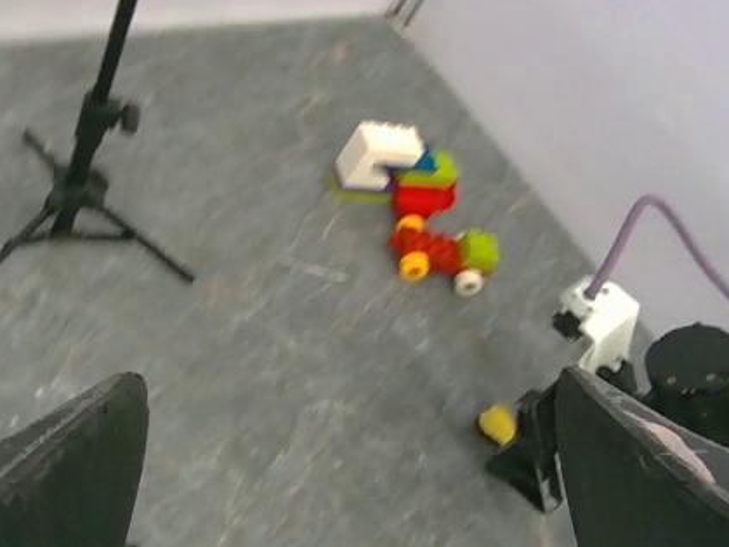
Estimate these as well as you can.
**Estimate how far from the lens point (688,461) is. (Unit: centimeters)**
9.6 centimeters

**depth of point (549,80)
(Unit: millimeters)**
929 millimeters

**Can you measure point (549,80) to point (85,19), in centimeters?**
53.6 centimeters

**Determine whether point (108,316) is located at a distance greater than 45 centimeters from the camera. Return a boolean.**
true

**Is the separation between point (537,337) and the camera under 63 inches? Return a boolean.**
true

